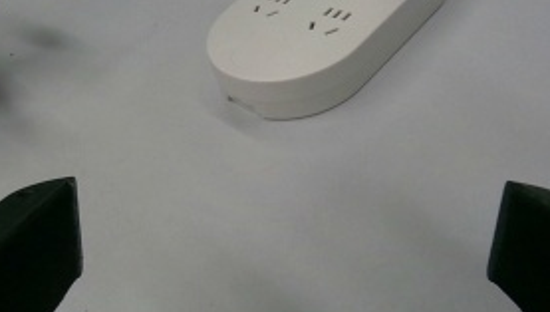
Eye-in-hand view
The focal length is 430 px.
what is distance of the point at (179, 203) to the camera
Approx. 0.23 metres.
what is distance of the point at (273, 161) to the camera
Approx. 0.23 metres.
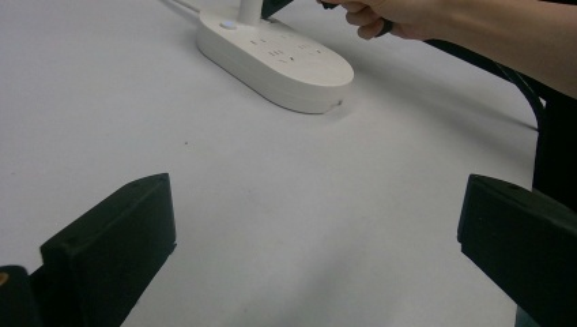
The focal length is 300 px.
what is distance of the point at (238, 258) to the camera
Approx. 0.15 metres.
what is distance of the point at (188, 262) to the camera
Approx. 0.15 metres.
